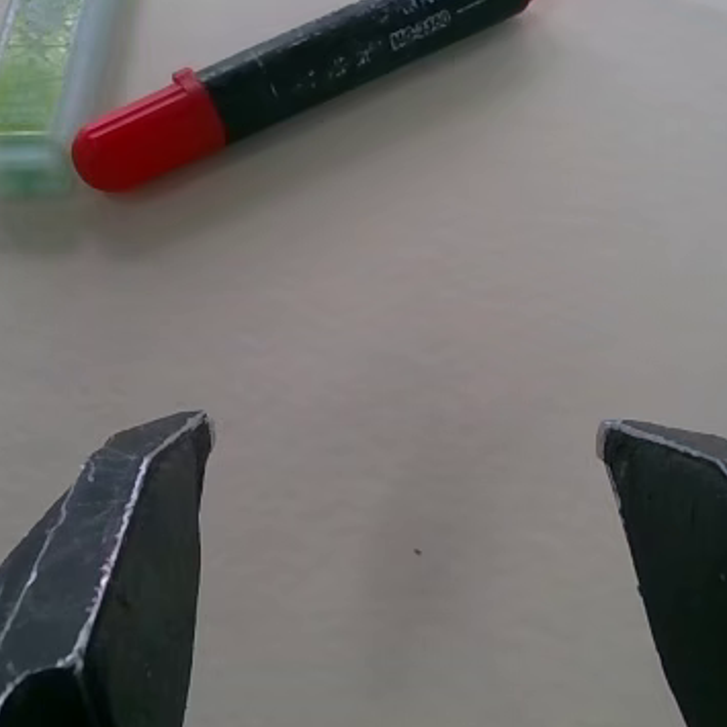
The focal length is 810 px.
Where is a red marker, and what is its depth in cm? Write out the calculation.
Position in the image: (218, 105)
Endpoints: (292, 31), (323, 100)
Size in the image = √((323 − 292)² + (100 − 31)²) = 76 px
Physical size ≈ 1.8 cm
Depth = focal length × physical size ÷ size in the image = 810 × 1.8 ÷ 76 = 19.2 cm
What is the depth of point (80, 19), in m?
0.207
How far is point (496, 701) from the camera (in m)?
0.132
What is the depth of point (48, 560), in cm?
6.5
